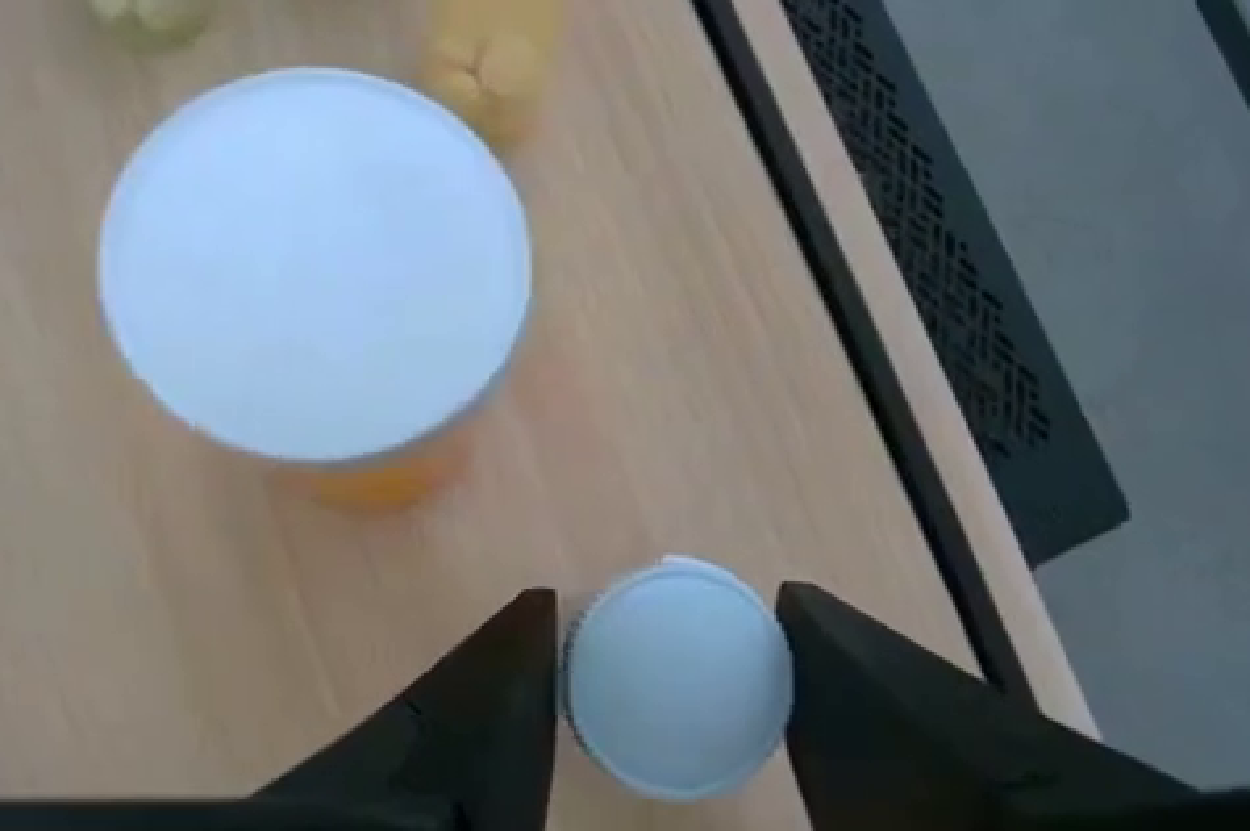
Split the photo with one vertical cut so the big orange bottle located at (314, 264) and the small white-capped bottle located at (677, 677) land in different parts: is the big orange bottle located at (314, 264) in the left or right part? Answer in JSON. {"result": "left"}
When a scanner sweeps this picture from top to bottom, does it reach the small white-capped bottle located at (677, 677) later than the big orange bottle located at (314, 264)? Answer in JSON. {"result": "yes"}
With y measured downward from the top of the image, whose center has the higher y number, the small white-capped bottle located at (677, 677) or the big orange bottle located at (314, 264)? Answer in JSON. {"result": "the small white-capped bottle"}
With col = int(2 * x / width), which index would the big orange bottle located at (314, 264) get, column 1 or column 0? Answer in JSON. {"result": "column 0"}
